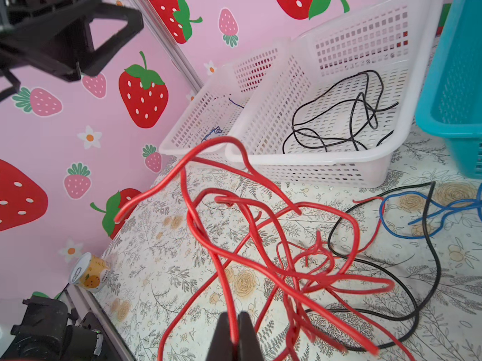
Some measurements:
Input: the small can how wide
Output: 83 mm
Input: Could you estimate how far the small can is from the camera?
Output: 551 mm
